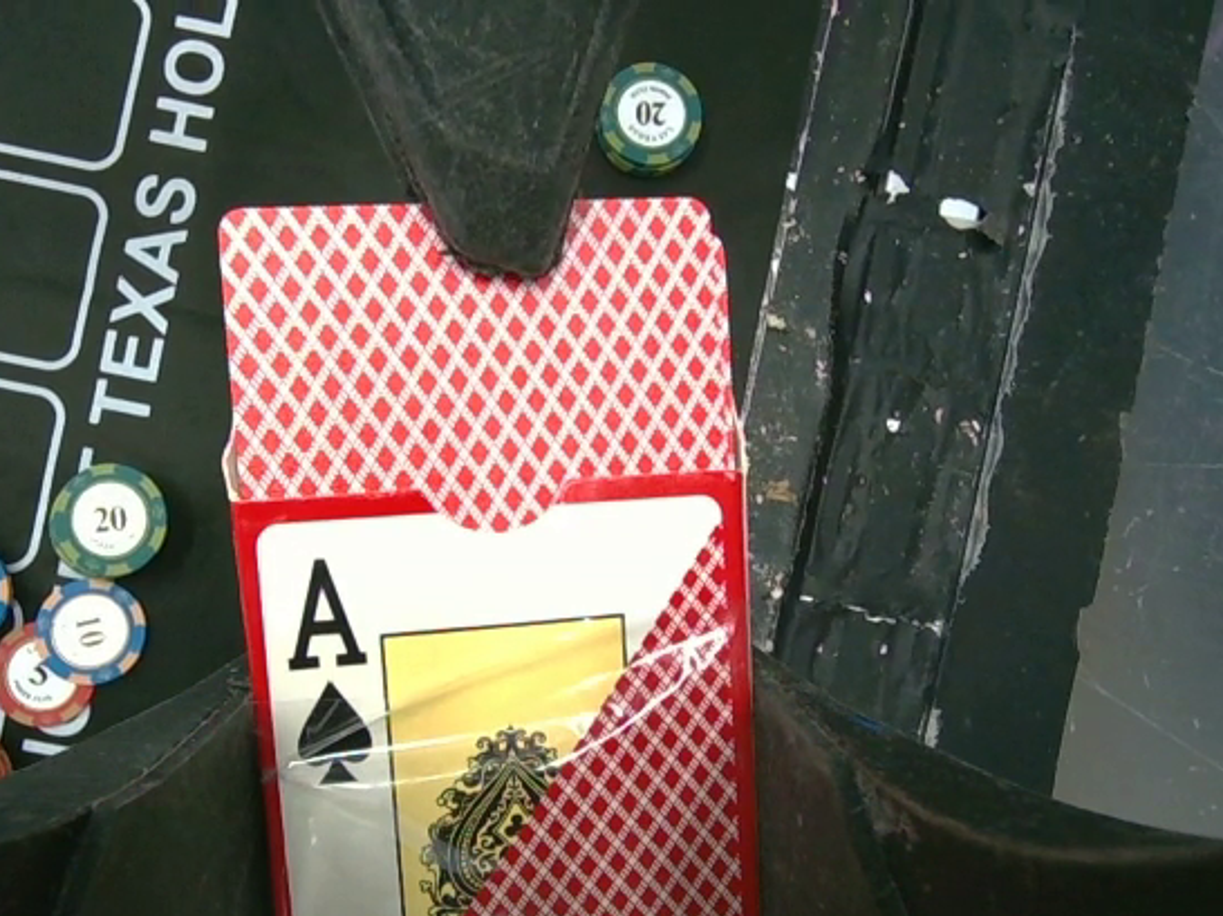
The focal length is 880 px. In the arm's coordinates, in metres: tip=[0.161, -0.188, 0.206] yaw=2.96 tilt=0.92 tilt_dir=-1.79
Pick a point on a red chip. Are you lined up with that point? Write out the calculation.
Red chip: at (34, 695)
Where the gripper would land if it went straight down: (516, 651)
Gap right in the image ≈ -0.173 m
Gap up in the image ≈ -0.032 m
Image right, in the arm's axes = (cos(yaw), sin(yaw)) = (cos(2.96), sin(2.96)) = (-0.984, 0.181)
Image up, in the arm's axes = (-sin(yaw), cos(yaw)) = (-0.181, -0.984)
Move = gap right · image right + gap up · image up = -0.173 · (-0.984, 0.181) + (-0.032) · (-0.181, -0.984) = (0.176, 0.000) m
Goal = tip + move = (0.161, -0.188) + (0.176, 0.000) = (0.337, -0.188) m
Distance to move = √(0.176² + 0.000²) = 0.176 m
Lined up (within 0.02 m)? 0.176 ≥ 0.02, so no
